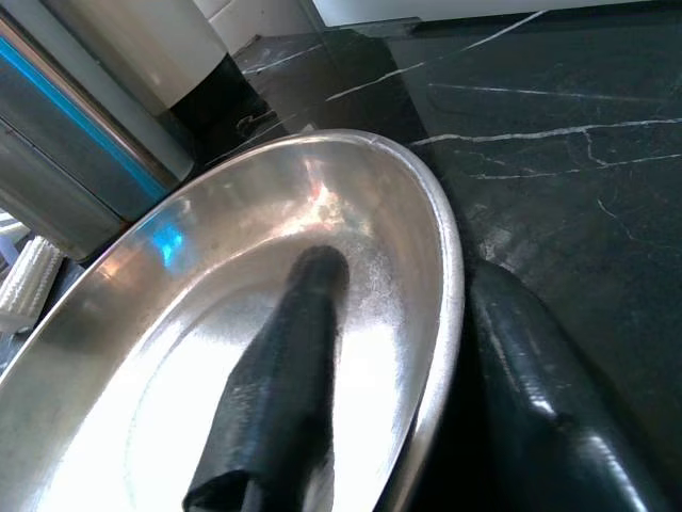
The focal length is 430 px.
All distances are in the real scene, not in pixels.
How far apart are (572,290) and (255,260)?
0.410ft

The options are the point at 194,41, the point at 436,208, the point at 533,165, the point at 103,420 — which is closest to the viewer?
the point at 436,208

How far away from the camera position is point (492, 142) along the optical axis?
0.511 ft

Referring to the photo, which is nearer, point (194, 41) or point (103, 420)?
point (103, 420)

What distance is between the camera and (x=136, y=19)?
311mm

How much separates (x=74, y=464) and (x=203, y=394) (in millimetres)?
62

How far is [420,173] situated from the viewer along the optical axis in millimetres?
122

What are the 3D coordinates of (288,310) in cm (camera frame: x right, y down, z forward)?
(-0.9, 1.1, 7.6)

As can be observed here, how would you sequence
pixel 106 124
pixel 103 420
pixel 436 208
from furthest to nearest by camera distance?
pixel 106 124
pixel 103 420
pixel 436 208

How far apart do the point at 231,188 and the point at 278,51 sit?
25.1cm

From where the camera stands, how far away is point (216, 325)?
0.177 metres

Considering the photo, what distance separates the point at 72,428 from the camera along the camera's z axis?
0.178 meters

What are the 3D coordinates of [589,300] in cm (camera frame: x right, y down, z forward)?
(5.9, 1.2, 10.1)

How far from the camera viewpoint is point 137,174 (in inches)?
10.38

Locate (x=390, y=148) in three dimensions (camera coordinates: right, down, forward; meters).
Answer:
(0.016, -0.032, 0.136)

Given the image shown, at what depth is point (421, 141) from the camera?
0.179m

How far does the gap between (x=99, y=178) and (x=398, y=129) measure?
18.1 cm

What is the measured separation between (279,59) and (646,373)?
1.199ft

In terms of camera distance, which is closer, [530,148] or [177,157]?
[530,148]

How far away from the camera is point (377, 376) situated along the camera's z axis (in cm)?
11.7

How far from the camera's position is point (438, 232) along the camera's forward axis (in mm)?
101

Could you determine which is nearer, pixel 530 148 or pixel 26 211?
pixel 530 148

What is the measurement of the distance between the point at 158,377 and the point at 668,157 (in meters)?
0.192
